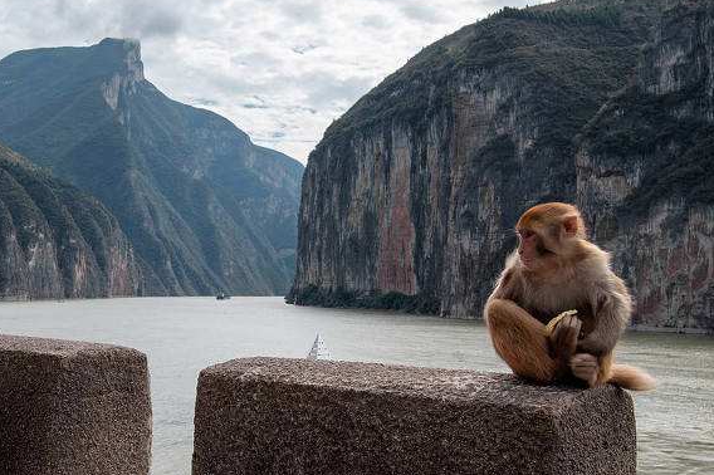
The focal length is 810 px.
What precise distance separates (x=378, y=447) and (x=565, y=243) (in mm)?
833

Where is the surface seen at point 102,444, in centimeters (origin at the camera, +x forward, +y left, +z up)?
(222, 72, -59)

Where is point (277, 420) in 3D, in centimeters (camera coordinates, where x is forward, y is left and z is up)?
(169, 17, -39)

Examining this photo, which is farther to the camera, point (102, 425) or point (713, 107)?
point (713, 107)

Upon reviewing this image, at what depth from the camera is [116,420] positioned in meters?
2.23

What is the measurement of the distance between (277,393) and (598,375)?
65cm

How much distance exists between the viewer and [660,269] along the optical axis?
76425 millimetres

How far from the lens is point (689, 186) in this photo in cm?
7704

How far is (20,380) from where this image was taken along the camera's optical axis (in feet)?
7.19

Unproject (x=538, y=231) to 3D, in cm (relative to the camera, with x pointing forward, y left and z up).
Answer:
(208, -45, 1)

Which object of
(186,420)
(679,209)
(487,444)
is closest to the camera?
(487,444)

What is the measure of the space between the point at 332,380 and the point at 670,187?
270ft

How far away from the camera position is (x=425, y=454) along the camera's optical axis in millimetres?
1461

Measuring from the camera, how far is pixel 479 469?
1.40 meters

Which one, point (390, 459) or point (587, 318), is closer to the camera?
point (390, 459)

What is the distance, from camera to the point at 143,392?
234cm

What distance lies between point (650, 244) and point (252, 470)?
268 ft

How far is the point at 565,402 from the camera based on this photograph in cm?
139

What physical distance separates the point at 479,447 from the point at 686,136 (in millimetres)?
86846

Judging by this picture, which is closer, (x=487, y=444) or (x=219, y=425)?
(x=487, y=444)

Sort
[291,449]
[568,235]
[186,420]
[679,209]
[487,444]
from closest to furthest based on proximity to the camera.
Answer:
1. [487,444]
2. [291,449]
3. [568,235]
4. [186,420]
5. [679,209]

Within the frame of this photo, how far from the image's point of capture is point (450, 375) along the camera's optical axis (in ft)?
5.17

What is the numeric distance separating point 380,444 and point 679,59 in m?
89.9
